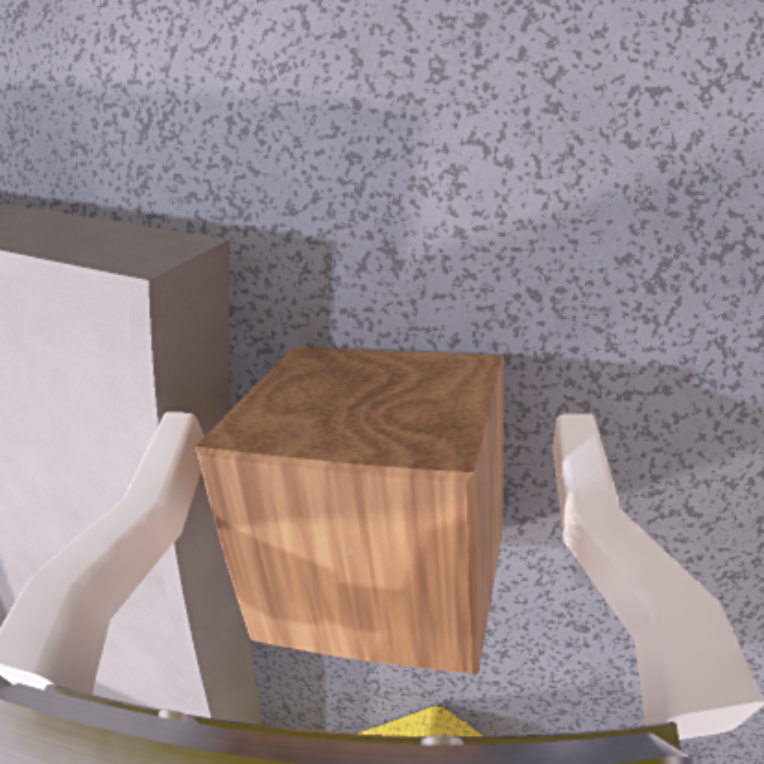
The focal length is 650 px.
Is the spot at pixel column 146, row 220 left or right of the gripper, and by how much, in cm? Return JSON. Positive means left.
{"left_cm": 6.4}
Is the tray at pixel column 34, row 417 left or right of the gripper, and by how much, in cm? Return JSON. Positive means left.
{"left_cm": 12.6}
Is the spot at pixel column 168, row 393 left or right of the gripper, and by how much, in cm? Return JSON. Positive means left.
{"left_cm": 4.7}
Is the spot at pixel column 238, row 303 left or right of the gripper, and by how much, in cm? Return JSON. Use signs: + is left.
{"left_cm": 3.8}
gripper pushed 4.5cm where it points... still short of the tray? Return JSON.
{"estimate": false}
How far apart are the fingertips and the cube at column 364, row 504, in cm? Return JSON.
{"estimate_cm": 2.6}
